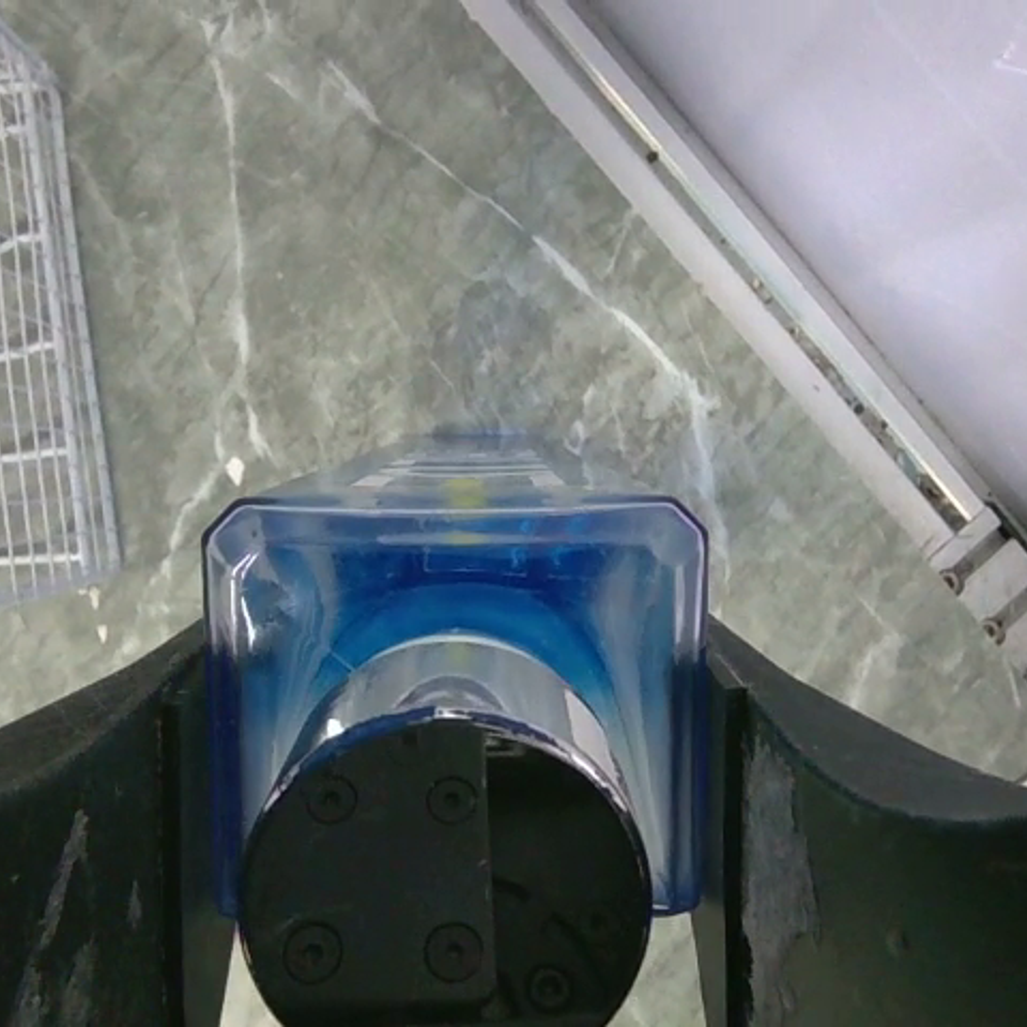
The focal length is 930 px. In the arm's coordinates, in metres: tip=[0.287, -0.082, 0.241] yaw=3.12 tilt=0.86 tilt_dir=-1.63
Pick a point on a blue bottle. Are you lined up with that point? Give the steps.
Blue bottle: at (450, 587)
Going straight down, the gripper lands at: (472, 625)
Offset right in the image ≈ -0.003 m
Offset up in the image ≈ 0.009 m
Image right, in the arm's axes = (cos(yaw), sin(yaw)) = (cos(3.12), sin(3.12)) = (-1.000, 0.022)
Image up, in the arm's axes = (-sin(yaw), cos(yaw)) = (-0.022, -1.000)
Move = offset right * image right + offset up * image up = -0.003 * (-1.000, 0.022) + 0.009 * (-0.022, -1.000) = (0.003, -0.009) m
Target = tip + move = (0.287, -0.082) + (0.003, -0.009) = (0.290, -0.091) m
Distance to move = sqrt(0.003^2 + (-0.009)^2) = 0.009 m
Lined up (within 0.02 m)? 0.009 < 0.02, so yes
